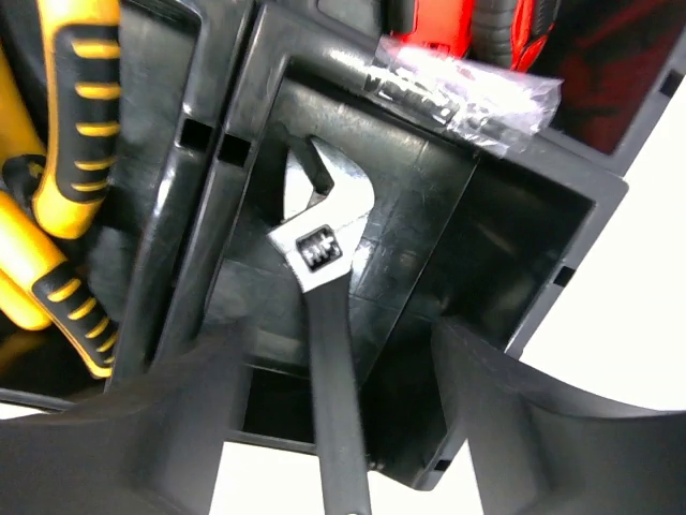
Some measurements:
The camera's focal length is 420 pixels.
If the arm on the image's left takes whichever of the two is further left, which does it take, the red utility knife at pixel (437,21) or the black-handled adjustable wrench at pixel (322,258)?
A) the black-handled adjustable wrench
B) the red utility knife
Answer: A
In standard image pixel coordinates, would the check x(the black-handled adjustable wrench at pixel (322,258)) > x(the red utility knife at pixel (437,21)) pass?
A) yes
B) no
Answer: B
